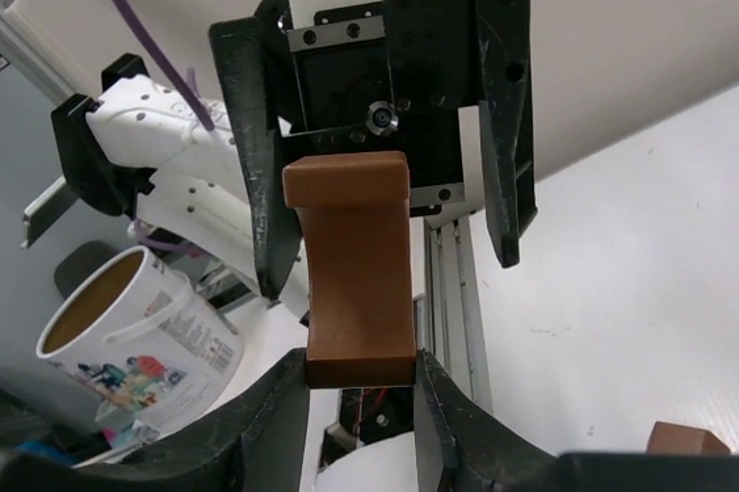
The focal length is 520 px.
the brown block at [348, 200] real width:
2.7 cm
